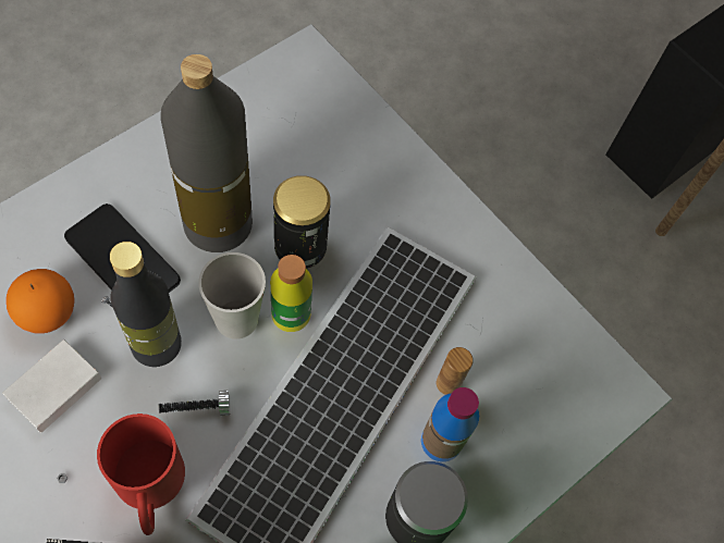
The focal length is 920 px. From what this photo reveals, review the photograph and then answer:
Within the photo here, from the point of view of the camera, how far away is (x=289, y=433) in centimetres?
103.5

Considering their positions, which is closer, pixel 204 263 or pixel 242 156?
pixel 242 156

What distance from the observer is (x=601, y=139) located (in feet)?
7.729

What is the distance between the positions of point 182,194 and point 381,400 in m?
0.329

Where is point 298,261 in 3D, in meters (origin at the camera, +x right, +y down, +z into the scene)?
(-0.069, -0.011, 1.004)

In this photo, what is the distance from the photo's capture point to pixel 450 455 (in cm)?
102.6

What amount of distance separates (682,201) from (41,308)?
5.071 ft

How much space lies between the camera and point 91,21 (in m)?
2.403

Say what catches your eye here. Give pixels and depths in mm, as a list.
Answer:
- bottle (208, 157): 952 mm
- can (426, 504): 919 mm
- mug (140, 464): 1020 mm
- bolt (199, 405): 1040 mm

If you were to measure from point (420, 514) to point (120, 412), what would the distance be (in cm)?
37.0

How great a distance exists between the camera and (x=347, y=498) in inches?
40.35

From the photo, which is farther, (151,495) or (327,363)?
(327,363)

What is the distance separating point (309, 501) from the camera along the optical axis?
1.007 meters

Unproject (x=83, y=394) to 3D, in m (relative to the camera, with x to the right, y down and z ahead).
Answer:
(-0.321, 0.142, 1.052)

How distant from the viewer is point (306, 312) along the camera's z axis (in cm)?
107.6

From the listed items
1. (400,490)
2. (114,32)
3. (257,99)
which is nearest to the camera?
(400,490)

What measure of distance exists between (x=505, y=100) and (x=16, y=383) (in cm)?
165.9

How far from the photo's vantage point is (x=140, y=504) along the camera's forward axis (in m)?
0.922
